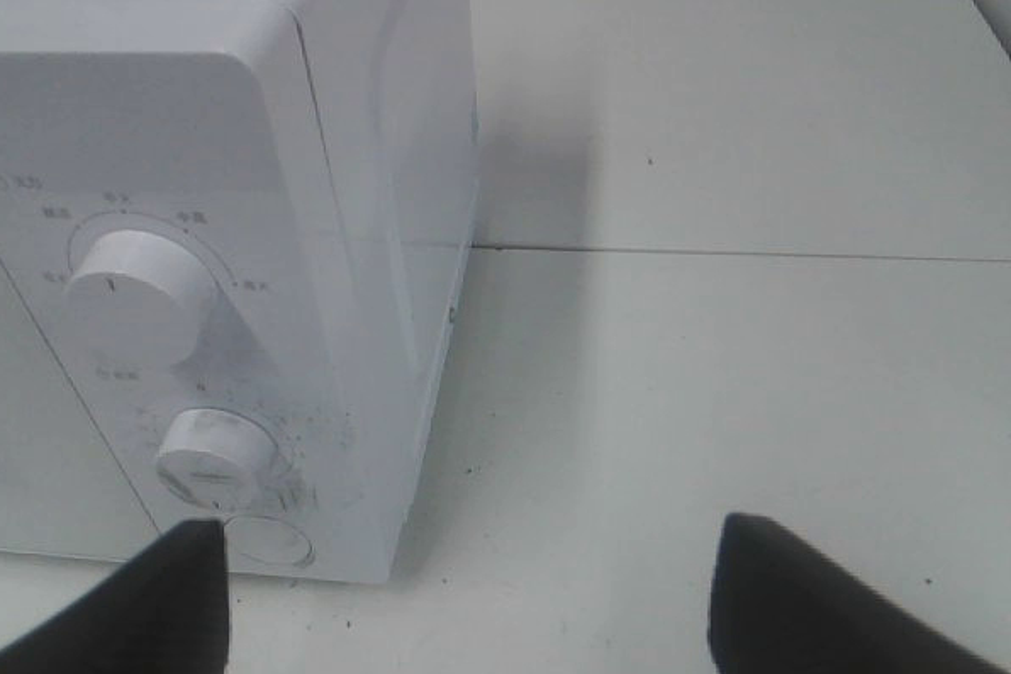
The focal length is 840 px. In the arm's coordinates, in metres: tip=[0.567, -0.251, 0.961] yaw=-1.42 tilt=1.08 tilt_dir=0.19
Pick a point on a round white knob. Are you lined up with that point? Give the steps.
Round white knob: pixel (141, 296)
Where the gripper would land, going straight down: below the picture
Error right in the picture ≈ -0.087 m
Error up in the picture ≈ 0.105 m
Picture right, in the arm's axes = (cos(yaw), sin(yaw)) = (cos(-1.42), sin(-1.42)) = (0.150, -0.989)
Picture up, in the arm's axes = (-sin(yaw), cos(yaw)) = (0.989, 0.150)
Move = error right × picture right + error up × picture up = -0.087 × (0.150, -0.989) + 0.105 × (0.989, 0.150) = (0.091, 0.102) m
New position = tip + move = (0.567, -0.251) + (0.091, 0.102) = (0.658, -0.149) m
Length of the move = √(0.091² + 0.102²) = 0.137 m
Lined up (within 0.02 m)? 0.137 ≥ 0.02, so no
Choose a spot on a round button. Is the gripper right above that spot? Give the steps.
Round button: pixel (270, 542)
Where the gripper would land, going straight down: below the picture
Error right in the picture ≈ -0.085 m
Error up in the picture ≈ 0.111 m
Picture right, in the arm's axes = (cos(yaw), sin(yaw)) = (cos(-1.42), sin(-1.42)) = (0.150, -0.989)
Picture up, in the arm's axes = (-sin(yaw), cos(yaw)) = (0.989, 0.150)
Move = error right × picture right + error up × picture up = -0.085 × (0.150, -0.989) + 0.111 × (0.989, 0.150) = (0.097, 0.101) m
New position = tip + move = (0.567, -0.251) + (0.097, 0.101) = (0.664, -0.150) m
Length of the move = √(0.097² + 0.101²) = 0.140 m
Lined up (within 0.02 m)? 0.140 ≥ 0.02, so no
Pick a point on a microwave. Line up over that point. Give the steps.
Microwave: pixel (202, 187)
Where the gripper would land, going straight down: below the picture
Error right in the picture ≈ -0.068 m
Error up in the picture ≈ 0.121 m
Picture right, in the arm's axes = (cos(yaw), sin(yaw)) = (cos(-1.42), sin(-1.42)) = (0.150, -0.989)
Picture up, in the arm's axes = (-sin(yaw), cos(yaw)) = (0.989, 0.150)
Move = error right × picture right + error up × picture up = -0.068 × (0.150, -0.989) + 0.121 × (0.989, 0.150) = (0.109, 0.085) m
New position = tip + move = (0.567, -0.251) + (0.109, 0.085) = (0.676, -0.166) m
Length of the move = √(0.109² + 0.085²) = 0.138 m
Lined up before the move (within 0.02 m)? 0.138 ≥ 0.02, so no
